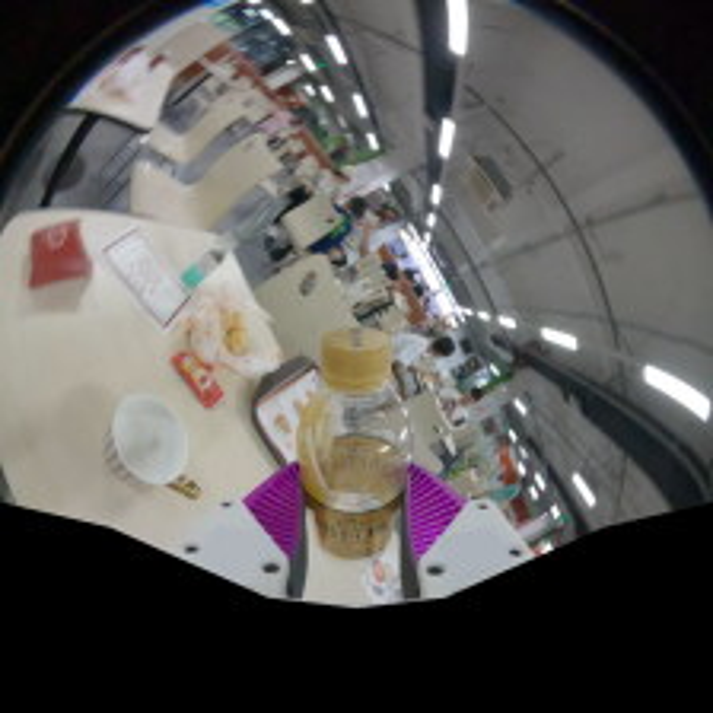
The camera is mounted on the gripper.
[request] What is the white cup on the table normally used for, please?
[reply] Holding drinks or food
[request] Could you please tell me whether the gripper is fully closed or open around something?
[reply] Open around something
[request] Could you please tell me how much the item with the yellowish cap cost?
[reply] I'm sorry, but I can't tell its price from the photo.
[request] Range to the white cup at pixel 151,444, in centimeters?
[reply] 21.0
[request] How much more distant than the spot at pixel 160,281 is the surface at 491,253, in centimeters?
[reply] 520.0
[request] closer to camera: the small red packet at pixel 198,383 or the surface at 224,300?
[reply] small red packet at pixel 198,383
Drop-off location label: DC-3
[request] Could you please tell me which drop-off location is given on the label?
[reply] DC-3
